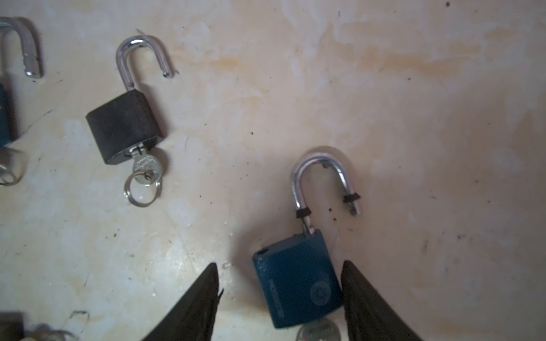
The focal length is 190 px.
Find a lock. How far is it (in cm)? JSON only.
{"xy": [122, 122], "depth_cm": 10.2}
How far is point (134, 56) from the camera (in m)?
0.115
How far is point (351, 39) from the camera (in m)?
0.105
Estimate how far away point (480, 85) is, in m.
0.099
